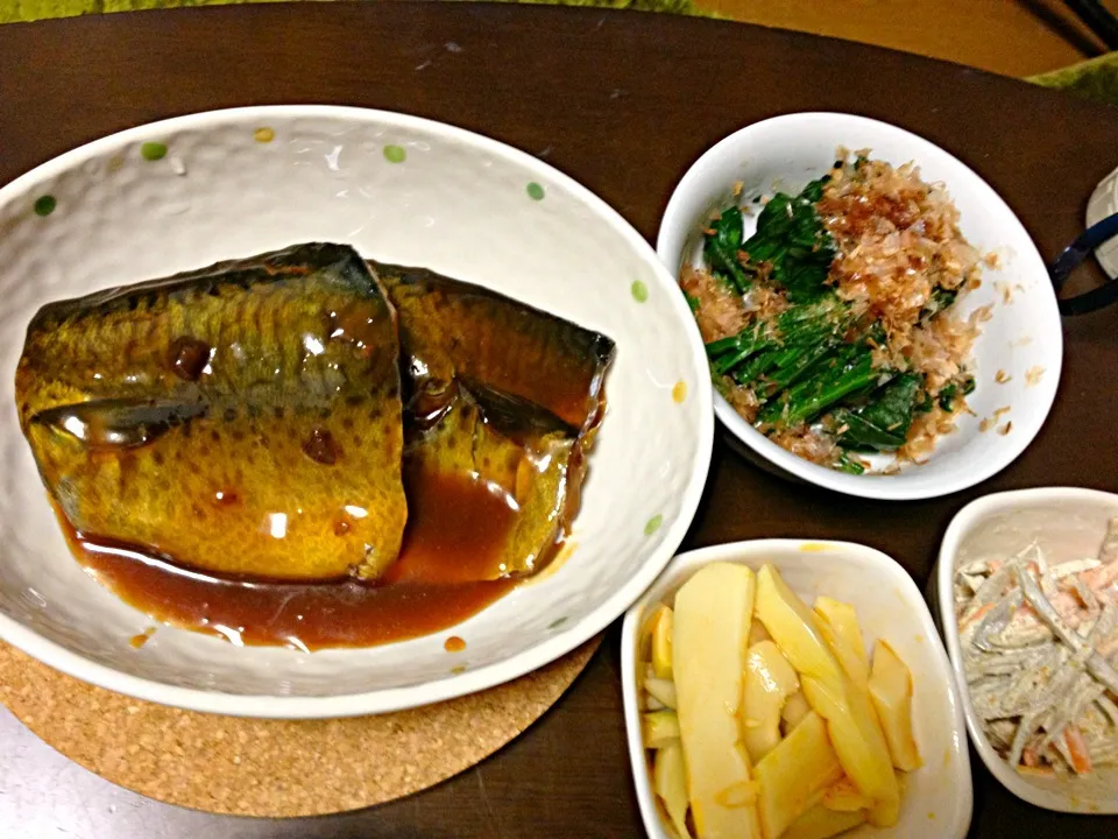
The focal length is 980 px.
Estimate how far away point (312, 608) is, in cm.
27.9
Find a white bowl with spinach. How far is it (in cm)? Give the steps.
Location: (863, 305)
Opposite edges: (709, 152), (1013, 459)
Size in the image = sqrt((1013 - 709)^2 + (459 - 152)^2) = 432 px
Physical size ≈ 14.0 cm
Depth = focal length * physical size / size in the image = 980 * 14.0 / 432 = 31.8 cm
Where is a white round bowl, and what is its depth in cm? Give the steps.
Location: (982, 225)
Opposite edges: (741, 131), (1034, 435)
Size in the image = sqrt((1034 - 741)^2 + (435 - 131)^2) = 422 px
Physical size ≈ 13.6 cm
Depth = focal length * physical size / size in the image = 980 * 13.6 / 422 = 31.6 cm
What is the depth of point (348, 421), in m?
0.265
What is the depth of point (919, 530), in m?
0.305
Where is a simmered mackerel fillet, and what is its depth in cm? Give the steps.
Location: (226, 416)
Opposite edges: (16, 392), (401, 437)
Size in the image = sqrt((401 - 16)^2 + (437 - 392)^2) = 388 px
Physical size ≈ 10.4 cm
Depth = focal length * physical size / size in the image = 980 * 10.4 / 388 = 26.3 cm
